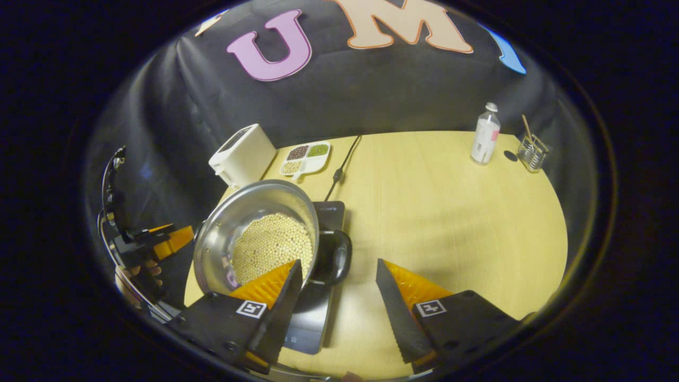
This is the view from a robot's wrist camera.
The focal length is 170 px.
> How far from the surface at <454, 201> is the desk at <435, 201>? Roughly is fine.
4 cm
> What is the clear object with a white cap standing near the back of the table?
It is a bottle.
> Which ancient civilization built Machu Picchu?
Machu Picchu was built by the Inca civilization.
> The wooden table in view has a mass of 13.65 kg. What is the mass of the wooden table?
The wooden table has a mass of 13.65 kg.
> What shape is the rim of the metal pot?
The rim of the metal pot is round.
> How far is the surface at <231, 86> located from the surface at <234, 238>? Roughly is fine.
55 cm
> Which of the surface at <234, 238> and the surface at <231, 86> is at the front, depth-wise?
the surface at <234, 238>
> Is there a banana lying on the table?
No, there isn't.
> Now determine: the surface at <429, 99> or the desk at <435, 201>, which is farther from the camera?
the surface at <429, 99>
